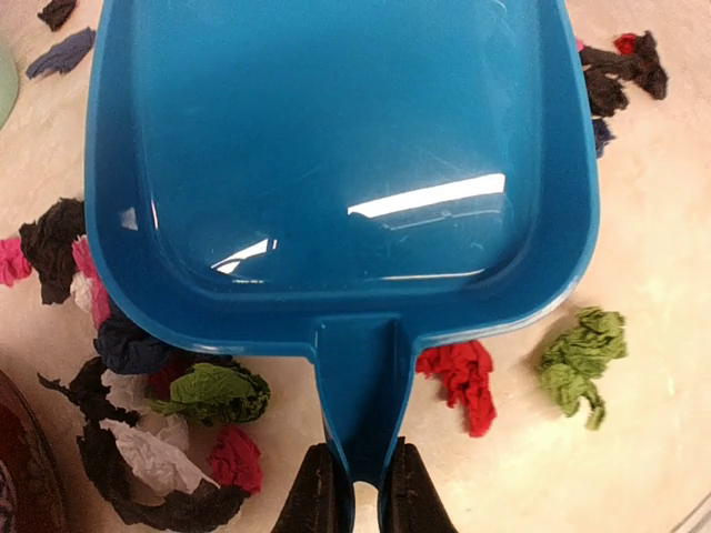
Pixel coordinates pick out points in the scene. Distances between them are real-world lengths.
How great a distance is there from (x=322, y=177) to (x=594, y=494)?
202 mm

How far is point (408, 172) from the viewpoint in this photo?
10.1 centimetres

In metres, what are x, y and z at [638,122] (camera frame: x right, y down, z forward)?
(0.193, -0.099, 0.208)

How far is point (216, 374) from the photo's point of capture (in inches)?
5.50

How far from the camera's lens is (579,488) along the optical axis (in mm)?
155

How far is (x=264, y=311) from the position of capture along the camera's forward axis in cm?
9.6

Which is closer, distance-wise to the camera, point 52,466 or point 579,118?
point 579,118

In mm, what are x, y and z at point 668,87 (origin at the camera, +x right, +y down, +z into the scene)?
(248, -143, 220)

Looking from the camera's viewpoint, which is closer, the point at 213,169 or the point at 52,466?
the point at 213,169

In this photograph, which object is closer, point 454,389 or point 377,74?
point 377,74

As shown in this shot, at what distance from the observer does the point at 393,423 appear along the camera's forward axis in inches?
3.26

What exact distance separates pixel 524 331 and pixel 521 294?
0.321 ft

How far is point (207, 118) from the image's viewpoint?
3.80 inches

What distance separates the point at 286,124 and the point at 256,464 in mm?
134

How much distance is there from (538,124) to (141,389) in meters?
0.17

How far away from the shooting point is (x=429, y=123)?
3.93 inches

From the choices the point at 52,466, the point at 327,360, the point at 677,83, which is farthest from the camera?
the point at 677,83

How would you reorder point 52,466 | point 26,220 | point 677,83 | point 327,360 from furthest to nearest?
point 677,83 > point 26,220 > point 52,466 > point 327,360

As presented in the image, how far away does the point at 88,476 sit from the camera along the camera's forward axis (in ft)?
0.48

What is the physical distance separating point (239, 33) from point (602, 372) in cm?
21.4

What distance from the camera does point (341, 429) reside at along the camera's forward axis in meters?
0.08

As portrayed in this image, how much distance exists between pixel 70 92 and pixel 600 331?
0.36 metres

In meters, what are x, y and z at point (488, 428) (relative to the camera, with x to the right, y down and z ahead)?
(0.059, 0.072, 0.159)
